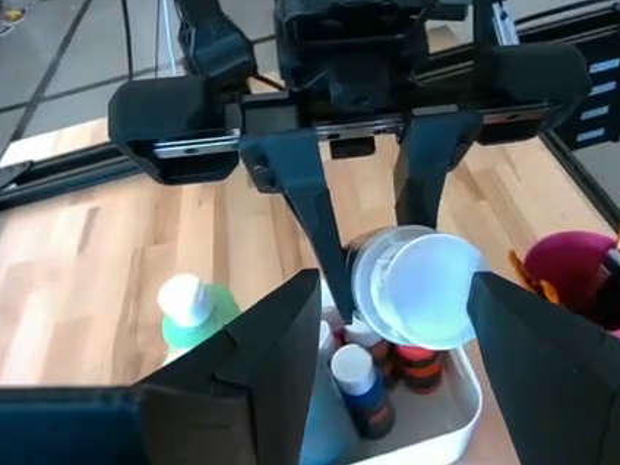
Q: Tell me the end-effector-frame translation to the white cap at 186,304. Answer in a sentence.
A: Measured from the fingertips in the gripper frame, the white cap at 186,304 lies 11.1 cm left, 9.6 cm down and 14.9 cm forward.
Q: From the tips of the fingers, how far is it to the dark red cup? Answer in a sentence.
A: The gap between the jaw tips and the dark red cup is about 24.6 cm.
